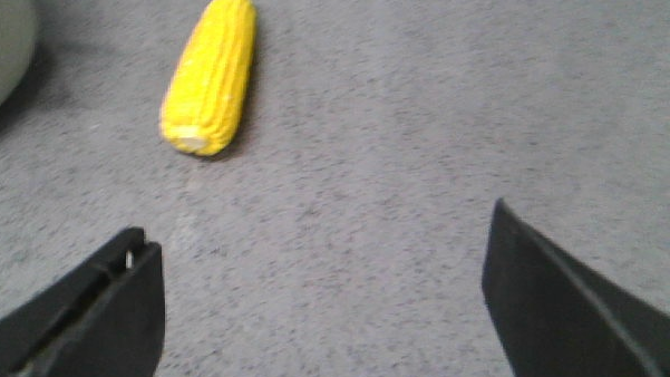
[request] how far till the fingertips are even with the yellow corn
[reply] ~23.5 cm.
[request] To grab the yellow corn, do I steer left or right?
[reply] Left.
